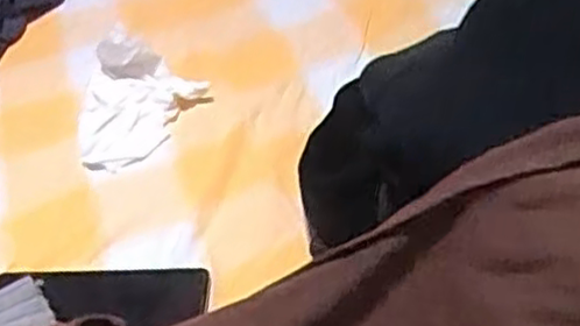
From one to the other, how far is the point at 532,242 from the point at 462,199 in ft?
0.112

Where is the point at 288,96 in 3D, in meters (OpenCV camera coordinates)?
(-0.002, -0.066, 0.784)

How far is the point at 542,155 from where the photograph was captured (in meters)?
0.345

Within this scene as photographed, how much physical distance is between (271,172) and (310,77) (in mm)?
157

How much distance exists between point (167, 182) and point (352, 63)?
0.698 ft

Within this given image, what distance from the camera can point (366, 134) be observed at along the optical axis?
52.0cm

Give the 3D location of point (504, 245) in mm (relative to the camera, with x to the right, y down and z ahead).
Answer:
(91, 35, 344)

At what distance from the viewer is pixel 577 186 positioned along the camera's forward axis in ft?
1.112

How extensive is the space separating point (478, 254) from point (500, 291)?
18 mm

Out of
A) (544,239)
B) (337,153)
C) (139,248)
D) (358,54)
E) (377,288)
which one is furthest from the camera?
(358,54)

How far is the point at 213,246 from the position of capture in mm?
625

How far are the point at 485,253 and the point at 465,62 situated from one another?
14.6 centimetres

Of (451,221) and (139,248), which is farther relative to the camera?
(139,248)

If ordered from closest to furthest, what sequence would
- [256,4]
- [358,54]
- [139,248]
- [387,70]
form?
1. [387,70]
2. [139,248]
3. [358,54]
4. [256,4]

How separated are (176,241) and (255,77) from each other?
0.245 m

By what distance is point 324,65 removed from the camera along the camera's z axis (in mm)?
768

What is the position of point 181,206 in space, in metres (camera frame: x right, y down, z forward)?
(-0.092, 0.037, 0.664)

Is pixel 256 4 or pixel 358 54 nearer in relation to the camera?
pixel 358 54

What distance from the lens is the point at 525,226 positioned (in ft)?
1.118

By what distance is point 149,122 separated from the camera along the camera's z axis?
0.735 meters

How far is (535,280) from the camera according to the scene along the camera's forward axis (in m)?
0.338

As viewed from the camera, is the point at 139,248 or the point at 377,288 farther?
the point at 139,248

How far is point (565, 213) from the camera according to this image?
337 mm
